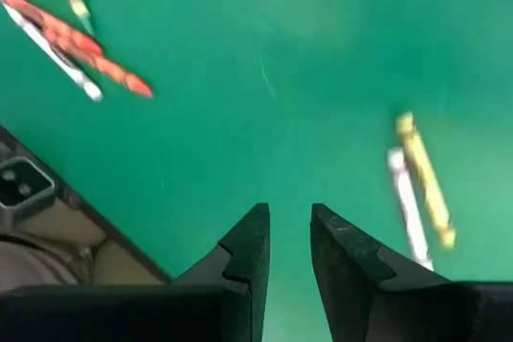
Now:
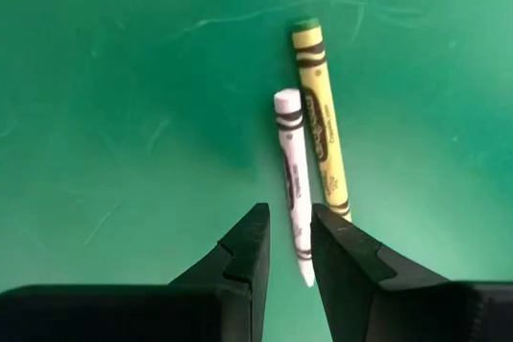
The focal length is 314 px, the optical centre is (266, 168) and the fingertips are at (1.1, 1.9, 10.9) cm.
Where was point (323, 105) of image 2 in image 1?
[420, 166]
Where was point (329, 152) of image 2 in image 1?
[428, 191]
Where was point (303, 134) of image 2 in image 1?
[409, 181]
